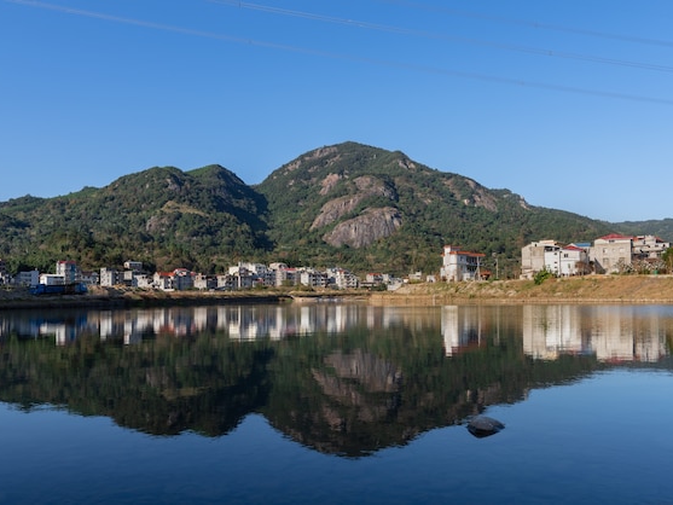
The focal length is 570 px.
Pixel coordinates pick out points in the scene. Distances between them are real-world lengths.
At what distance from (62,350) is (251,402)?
78.3 ft

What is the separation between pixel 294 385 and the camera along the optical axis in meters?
26.4

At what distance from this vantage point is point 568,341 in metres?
41.1

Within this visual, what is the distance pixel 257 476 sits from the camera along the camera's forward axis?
14.8 metres

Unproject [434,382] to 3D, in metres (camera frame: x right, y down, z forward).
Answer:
(4.54, 6.04, 26.71)

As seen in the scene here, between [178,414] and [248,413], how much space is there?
261cm

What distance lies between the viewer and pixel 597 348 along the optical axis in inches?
1476

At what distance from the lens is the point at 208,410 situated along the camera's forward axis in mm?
22102

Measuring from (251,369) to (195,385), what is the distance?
16.8ft

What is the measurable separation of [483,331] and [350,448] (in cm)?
3468

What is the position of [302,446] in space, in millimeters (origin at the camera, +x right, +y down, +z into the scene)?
(-1035, 5923, 17447)

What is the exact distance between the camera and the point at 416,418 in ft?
66.8

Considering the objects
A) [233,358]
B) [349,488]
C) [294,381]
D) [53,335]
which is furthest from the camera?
[53,335]

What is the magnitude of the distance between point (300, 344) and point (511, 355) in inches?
624

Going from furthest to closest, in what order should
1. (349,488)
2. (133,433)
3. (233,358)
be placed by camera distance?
(233,358) → (133,433) → (349,488)

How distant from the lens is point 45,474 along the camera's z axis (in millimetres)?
15233

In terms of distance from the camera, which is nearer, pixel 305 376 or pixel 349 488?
pixel 349 488

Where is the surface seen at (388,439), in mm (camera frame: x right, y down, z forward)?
(1630, 5875, 18043)

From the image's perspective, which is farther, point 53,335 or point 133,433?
point 53,335

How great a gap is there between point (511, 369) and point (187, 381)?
16634 mm

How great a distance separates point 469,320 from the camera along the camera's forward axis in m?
63.0

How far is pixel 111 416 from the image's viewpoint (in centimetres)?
2159
